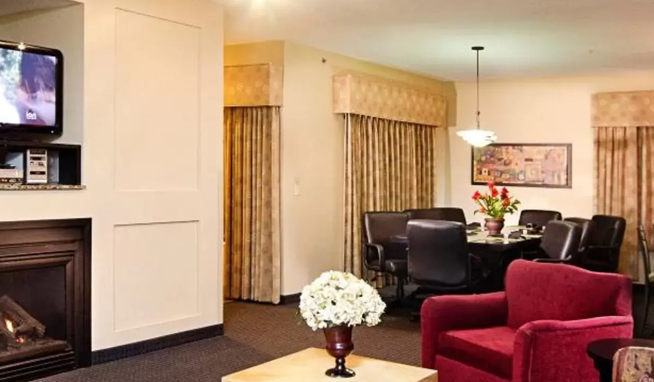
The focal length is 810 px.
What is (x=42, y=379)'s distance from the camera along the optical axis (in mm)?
4742

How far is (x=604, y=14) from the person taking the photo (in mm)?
6115

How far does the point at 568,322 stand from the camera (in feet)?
12.2

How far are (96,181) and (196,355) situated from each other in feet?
4.35

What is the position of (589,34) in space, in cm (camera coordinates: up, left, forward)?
(128, -219, 691)

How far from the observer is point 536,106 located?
9705 mm

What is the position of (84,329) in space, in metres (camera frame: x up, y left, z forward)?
(-0.87, 1.52, 5.02)

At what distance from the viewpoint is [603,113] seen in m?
9.13

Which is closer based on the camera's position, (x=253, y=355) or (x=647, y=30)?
(x=253, y=355)

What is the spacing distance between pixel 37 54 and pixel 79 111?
1.32 feet

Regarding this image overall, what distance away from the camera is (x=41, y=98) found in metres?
4.94

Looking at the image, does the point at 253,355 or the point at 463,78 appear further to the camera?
the point at 463,78

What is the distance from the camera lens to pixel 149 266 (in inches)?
216

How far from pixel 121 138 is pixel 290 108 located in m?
2.60

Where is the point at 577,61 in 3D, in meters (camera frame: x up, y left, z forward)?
(1.29, -2.55, 8.40)

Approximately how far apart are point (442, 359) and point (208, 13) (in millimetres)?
3183

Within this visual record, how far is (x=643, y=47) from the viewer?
294 inches

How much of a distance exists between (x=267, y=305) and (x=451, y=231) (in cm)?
204

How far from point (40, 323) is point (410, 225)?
3058 mm

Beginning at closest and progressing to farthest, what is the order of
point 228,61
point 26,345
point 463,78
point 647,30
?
point 26,345
point 647,30
point 228,61
point 463,78

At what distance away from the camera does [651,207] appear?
29.2ft

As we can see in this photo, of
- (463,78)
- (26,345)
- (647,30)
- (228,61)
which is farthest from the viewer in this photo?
(463,78)
